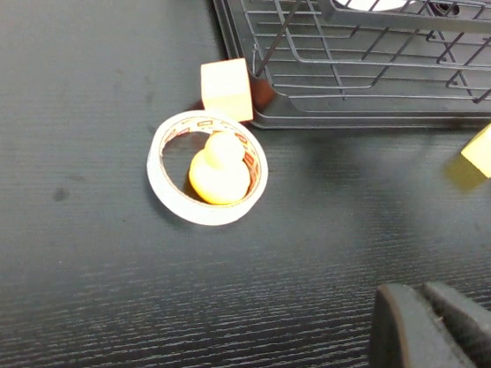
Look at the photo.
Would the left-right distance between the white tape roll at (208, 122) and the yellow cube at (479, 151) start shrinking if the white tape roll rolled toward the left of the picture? no
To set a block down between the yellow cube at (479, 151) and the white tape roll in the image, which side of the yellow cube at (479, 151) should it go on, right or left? left
